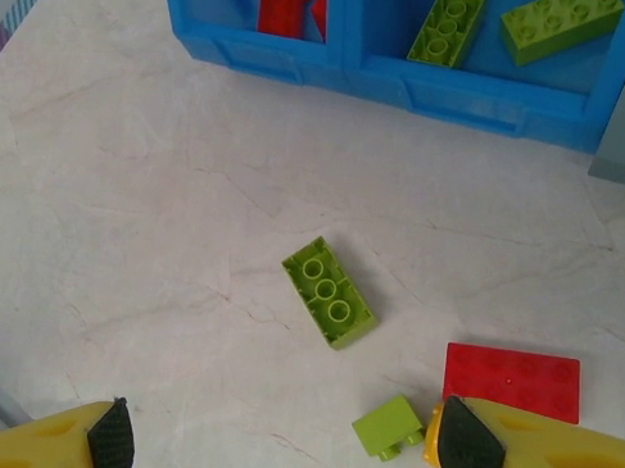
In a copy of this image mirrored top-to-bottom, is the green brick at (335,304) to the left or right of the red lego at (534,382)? Left.
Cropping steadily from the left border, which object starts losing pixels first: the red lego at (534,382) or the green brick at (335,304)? The green brick.
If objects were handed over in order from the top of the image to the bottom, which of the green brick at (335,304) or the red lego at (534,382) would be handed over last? The red lego.
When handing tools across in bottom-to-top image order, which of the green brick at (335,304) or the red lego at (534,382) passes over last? The green brick.
